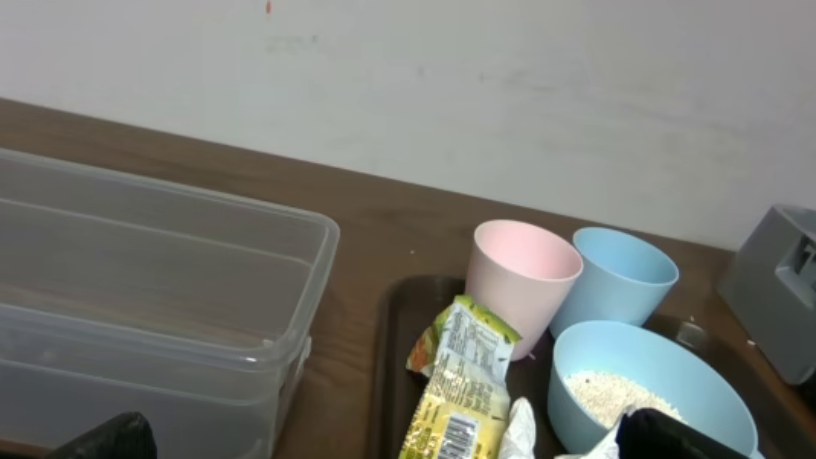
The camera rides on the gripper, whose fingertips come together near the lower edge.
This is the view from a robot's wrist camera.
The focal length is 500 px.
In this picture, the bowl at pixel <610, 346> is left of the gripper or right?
Going by the photo, right.

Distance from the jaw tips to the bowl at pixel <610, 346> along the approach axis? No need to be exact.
0.21 metres from the fingertips.

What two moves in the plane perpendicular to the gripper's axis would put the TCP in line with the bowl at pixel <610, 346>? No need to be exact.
The gripper should go 0.15 metres right and 0.13 metres down.

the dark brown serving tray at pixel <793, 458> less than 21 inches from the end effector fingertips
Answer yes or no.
yes

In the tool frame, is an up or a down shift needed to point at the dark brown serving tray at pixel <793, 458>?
Move down.

